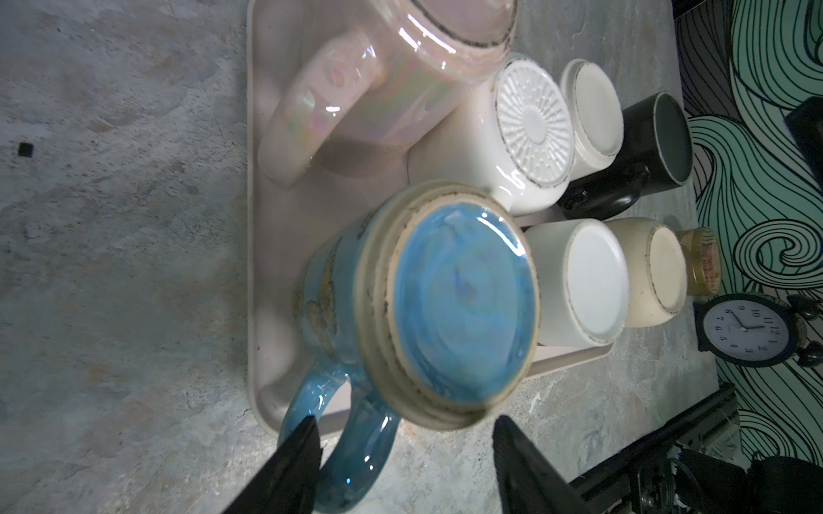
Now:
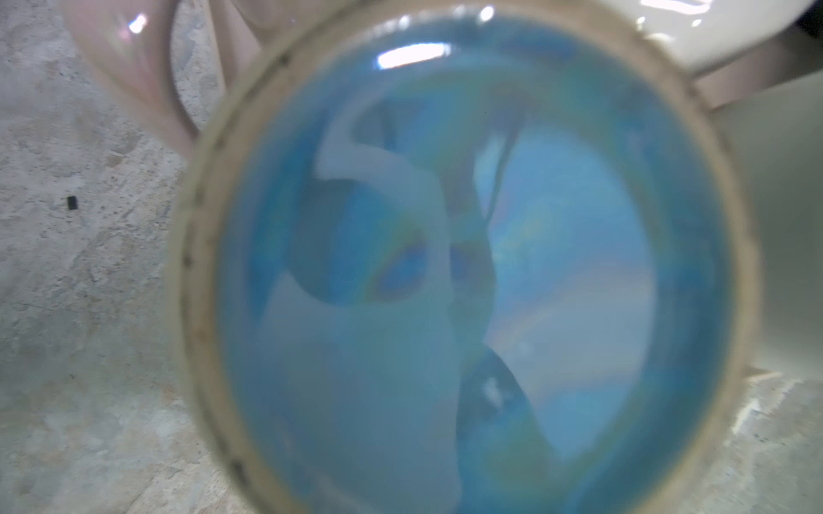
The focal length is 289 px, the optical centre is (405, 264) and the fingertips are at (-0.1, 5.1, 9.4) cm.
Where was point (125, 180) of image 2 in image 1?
[108, 149]
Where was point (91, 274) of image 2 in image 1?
[26, 229]
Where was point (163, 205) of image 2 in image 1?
[148, 183]
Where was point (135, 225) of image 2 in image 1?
[107, 193]
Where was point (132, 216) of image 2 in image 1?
[106, 184]
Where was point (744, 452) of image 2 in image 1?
[533, 426]
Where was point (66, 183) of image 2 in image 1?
[24, 128]
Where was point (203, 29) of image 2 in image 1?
[229, 61]
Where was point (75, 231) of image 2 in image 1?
[18, 179]
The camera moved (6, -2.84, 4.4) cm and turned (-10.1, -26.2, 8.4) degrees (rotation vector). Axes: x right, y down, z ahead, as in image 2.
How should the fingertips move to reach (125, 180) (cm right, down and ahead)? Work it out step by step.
Match in image 1: (108, 149)
Lens distortion: small
With the camera's turn undone = (108, 149) rotated by (10.1, 26.2, -8.4) degrees = (280, 155)
Parallax in x = 280 - 125 = 155 px
Pixels from centre = 280 - 405 = -125 px
Depth = (focal length * move right - pixels from centre * move ahead) / parallax = (289 * 6 - (-125) * 4.4) / 155 = (1734 - (-550)) / 155 = 2284 / 155 = 14.7 cm
Right of the camera ≈ -14.3 cm
Down from the camera ≈ -4.0 cm
From the fingertips = (right, down, depth) - fingertips = (-14.3, -4.0, 14.7) - (-0.1, 5.1, 9.4) = (-14.2, -9.1, 5.3) cm
If I closed now, would that point be between the fingertips? no
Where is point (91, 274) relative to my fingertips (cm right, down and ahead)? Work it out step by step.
Match in image 1: (26, 229)
Lens distortion: small
With the camera's turn undone = (26, 229) rotated by (10.1, 26.2, -8.4) degrees = (254, 227)
Parallax in x = 254 - 91 = 163 px
Pixels from centre = 254 - 405 = -151 px
Depth = (focal length * move right - pixels from centre * move ahead) / parallax = (289 * 6 - (-151) * 4.4) / 163 = (1734 - (-664.4)) / 163 = 2398.4 / 163 = 14.7 cm
Right of the camera = (x - centre x) * depth / focal length = (91 - 405) * 14.7 / 289 = -16.0 cm
Down from the camera = (y - centre y) * depth / focal length = (274 - 264) * 14.7 / 289 = 0.5 cm
From the fingertips = (right, down, depth) - fingertips = (-16.0, 0.5, 14.7) - (-0.1, 5.1, 9.4) = (-15.9, -4.6, 5.3) cm
If I closed now, would that point be between the fingertips? no
